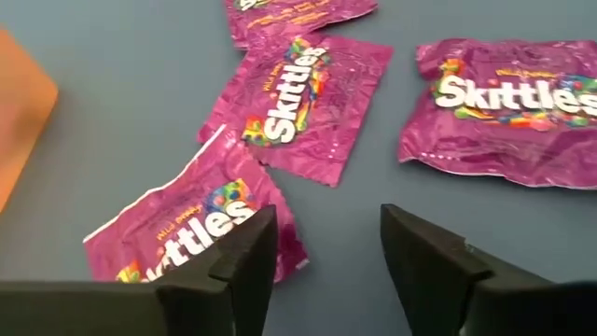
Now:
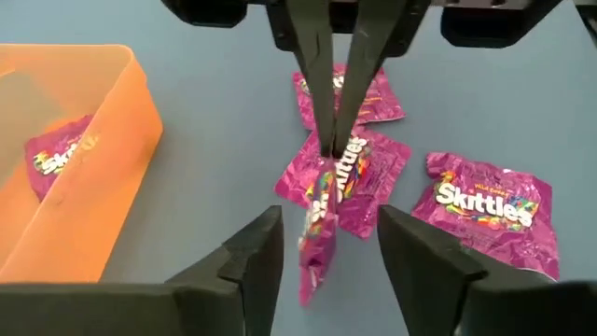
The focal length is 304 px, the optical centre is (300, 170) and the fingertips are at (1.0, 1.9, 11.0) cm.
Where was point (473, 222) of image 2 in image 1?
[504, 126]
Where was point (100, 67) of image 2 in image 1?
out of view
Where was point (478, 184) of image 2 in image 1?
[502, 69]
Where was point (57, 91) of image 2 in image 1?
out of view
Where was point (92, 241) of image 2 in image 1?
out of view
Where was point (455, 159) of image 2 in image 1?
[460, 42]
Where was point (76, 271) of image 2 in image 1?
out of view
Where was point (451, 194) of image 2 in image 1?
[459, 91]
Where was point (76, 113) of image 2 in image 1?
out of view
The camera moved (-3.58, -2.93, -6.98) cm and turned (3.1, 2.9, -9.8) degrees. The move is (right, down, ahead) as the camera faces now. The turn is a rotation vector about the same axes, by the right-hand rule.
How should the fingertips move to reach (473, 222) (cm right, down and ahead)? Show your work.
In image 1: (504, 126)
Lens distortion: small
With the camera's turn undone = (504, 126) rotated by (-3.1, -2.9, 9.8) degrees = (485, 176)
Disparity in y = 176 - 222 = -46 px
Pixels from centre = 176 - 170 = 6 px
Depth = (focal length * move down - pixels from centre * move ahead) / disparity = (304 * (-2.93) - 6 * (-6.98)) / (-46) = (-890.72 - (-41.88)) / (-46) = -848.84 / (-46) = 18.5 cm
Right of the camera = (x - centre x) * depth / focal length = (473 - 300) * 18.5 / 304 = 10.5 cm
Down from the camera = (y - centre y) * depth / focal length = (222 - 170) * 18.5 / 304 = 3.2 cm
Offset = (right, down, depth) - fingertips = (10.5, 3.2, 18.5) - (1.0, 1.9, 11.0) = (9.5, 1.3, 7.5) cm
If I closed now, would that point be between the fingertips? no
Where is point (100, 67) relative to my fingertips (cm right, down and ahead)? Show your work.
In image 1: out of view, so can't triangulate
Estimated depth ~ 21.8 cm
Right of the camera ~ -14.6 cm
Down from the camera ~ -7.5 cm
Offset = (right, down, depth) - fingertips = (-14.6, -7.5, 21.8) - (1.0, 1.9, 11.0) = (-15.6, -9.4, 10.8) cm
If I closed now, would that point be between the fingertips? no
